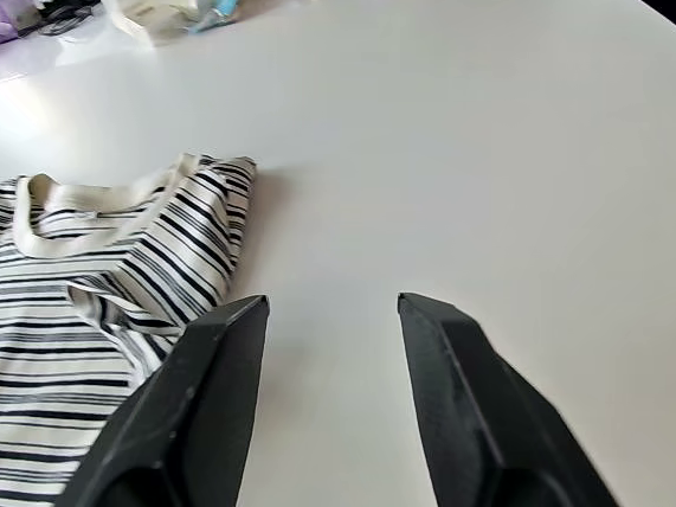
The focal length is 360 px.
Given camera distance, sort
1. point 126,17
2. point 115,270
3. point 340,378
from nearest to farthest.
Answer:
point 340,378 → point 115,270 → point 126,17

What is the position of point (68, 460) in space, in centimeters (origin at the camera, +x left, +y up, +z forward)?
(12.1, -9.3, 15.4)

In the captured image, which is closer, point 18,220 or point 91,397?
point 91,397

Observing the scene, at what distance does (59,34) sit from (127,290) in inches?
27.70

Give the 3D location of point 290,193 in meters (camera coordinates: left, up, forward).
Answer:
(0.033, 0.041, 0.253)

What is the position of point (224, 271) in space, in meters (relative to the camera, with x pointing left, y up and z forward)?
(0.066, -0.011, 0.208)

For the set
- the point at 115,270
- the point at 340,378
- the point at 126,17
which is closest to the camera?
the point at 340,378

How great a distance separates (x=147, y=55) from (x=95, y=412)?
479 millimetres

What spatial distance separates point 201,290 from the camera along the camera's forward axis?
7.94 inches

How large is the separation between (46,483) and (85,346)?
2.72 inches

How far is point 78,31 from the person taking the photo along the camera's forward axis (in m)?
0.637

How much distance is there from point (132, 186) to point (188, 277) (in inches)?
5.15

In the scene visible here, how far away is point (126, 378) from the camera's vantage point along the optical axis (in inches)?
7.01

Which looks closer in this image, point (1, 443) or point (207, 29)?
point (1, 443)

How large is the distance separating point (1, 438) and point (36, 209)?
18.8cm

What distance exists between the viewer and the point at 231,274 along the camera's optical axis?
21.1 centimetres

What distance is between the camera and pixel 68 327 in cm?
20.6

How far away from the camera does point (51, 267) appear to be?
0.245 meters

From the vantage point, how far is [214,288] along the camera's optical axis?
0.202 m

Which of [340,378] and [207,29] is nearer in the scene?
[340,378]

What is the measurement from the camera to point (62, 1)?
70.4cm

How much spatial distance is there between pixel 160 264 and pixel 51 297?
0.250ft

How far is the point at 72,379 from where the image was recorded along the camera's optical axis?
7.20 inches
